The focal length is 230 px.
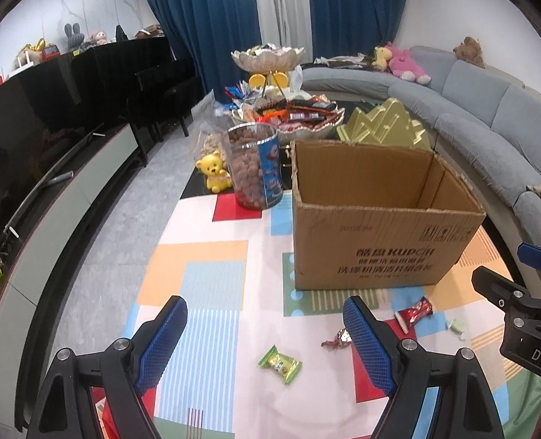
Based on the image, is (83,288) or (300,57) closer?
(300,57)

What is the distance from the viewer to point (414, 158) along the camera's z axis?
29.1 cm

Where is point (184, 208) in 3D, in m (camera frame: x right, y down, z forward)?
(-0.184, -0.025, 0.462)

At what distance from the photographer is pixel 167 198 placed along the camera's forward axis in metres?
1.210

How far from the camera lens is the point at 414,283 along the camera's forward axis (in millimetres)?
274

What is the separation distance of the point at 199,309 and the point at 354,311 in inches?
10.15

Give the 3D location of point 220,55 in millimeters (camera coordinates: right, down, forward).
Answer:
(-520, -1805, 1962)

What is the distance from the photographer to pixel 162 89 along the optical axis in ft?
4.993

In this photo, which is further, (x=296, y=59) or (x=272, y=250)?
(x=296, y=59)

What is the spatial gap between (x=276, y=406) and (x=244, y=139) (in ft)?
1.405

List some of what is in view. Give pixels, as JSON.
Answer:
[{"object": "black TV", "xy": [13, 145]}]

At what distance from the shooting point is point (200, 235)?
40.2cm

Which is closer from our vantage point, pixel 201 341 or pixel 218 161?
pixel 201 341

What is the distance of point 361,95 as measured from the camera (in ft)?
5.267

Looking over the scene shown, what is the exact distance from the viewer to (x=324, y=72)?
1.591 meters

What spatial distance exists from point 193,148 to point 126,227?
2.814 feet

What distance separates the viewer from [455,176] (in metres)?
0.236

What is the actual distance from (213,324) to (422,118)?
1576 mm
